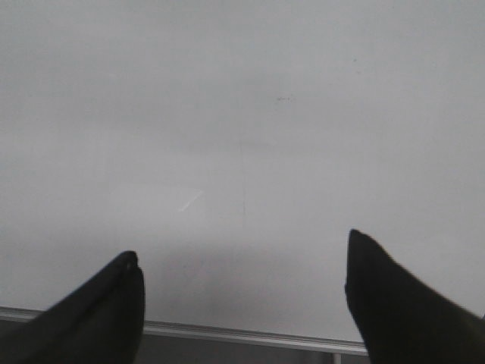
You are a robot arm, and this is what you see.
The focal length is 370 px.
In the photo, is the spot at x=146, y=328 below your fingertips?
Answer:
yes
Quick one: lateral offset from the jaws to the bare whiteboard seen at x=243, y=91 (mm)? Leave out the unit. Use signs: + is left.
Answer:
2
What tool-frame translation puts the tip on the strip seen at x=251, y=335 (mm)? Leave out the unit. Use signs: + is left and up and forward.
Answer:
(-7, -222, 206)
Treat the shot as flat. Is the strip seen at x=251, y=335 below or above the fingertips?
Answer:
below
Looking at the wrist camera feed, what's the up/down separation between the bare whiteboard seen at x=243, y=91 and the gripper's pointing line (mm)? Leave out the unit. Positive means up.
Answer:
32
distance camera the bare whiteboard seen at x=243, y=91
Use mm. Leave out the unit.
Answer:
267
